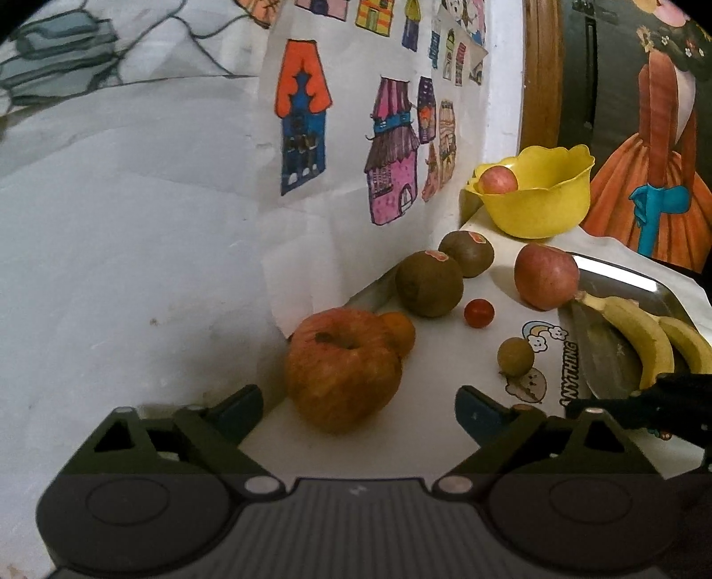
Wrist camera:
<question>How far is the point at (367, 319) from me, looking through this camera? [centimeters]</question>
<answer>Close to 17.6 cm.</answer>
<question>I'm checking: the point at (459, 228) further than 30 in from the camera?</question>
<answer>Nope</answer>
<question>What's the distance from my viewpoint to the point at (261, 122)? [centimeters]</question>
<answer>I'd estimate 12.2 cm.</answer>
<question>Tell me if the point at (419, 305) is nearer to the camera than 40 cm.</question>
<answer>Yep</answer>
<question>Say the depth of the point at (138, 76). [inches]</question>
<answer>2.7 in from the camera.</answer>
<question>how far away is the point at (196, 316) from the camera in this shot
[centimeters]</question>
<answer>Somewhere near 12.7 cm.</answer>
